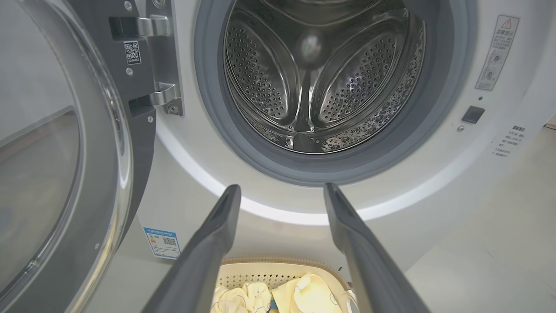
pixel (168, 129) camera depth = 0.27 m.
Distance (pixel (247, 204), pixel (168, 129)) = 0.17 m.
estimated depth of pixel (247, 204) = 0.35 m.
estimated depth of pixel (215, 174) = 0.32 m.
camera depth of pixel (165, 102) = 0.23 m.
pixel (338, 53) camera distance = 0.47 m.
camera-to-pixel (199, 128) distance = 0.28 m.
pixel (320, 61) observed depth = 0.48 m.
